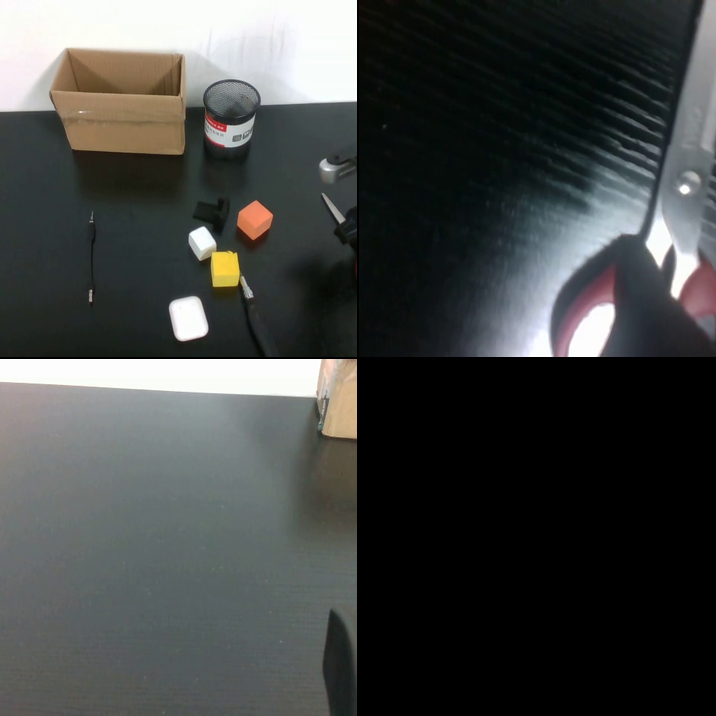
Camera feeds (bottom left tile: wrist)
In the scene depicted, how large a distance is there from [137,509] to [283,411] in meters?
0.26

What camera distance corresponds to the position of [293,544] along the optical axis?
1.176 ft

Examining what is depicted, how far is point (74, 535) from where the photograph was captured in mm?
364

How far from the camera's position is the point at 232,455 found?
464 millimetres

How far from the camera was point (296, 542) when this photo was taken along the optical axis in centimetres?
35.9

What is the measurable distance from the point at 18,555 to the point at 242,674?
0.19 metres

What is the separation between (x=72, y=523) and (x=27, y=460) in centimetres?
11.5

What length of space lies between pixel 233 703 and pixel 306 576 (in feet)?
0.39

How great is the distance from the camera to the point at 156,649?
281 millimetres

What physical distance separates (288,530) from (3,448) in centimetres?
29.7

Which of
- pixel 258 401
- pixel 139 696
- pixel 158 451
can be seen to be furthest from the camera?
pixel 258 401

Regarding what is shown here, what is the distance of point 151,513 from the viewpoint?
38.7 cm

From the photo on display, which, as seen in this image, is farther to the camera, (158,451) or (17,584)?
(158,451)

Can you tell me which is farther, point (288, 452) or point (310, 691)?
point (288, 452)

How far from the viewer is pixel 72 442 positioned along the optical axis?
48.0cm

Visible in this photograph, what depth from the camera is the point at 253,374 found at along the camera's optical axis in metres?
0.61

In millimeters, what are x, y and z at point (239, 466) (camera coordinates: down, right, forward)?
(-71, 61, 448)

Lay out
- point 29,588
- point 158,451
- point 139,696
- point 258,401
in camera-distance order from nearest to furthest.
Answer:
point 139,696
point 29,588
point 158,451
point 258,401

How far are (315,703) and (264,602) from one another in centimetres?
7.8

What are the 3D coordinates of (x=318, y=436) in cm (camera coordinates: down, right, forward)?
(-11.2, 15.4, 49.7)

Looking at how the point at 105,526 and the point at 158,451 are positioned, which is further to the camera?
the point at 158,451

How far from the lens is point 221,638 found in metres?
0.29

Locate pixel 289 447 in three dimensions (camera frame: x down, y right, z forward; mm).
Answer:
(-96, 118, 478)
